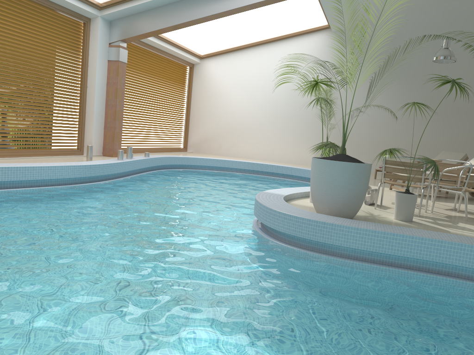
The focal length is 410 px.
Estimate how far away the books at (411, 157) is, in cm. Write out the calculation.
Edge pixels: (401, 157), (421, 156)
Physical span ~ 28.7 cm
Apparent span = sqrt((421 - 401)**2 + (157 - 156)**2) = 20 px
Distance from the camera = focal length * physical span / apparent span = 410 * 28.7 / 20 = 588.4 cm
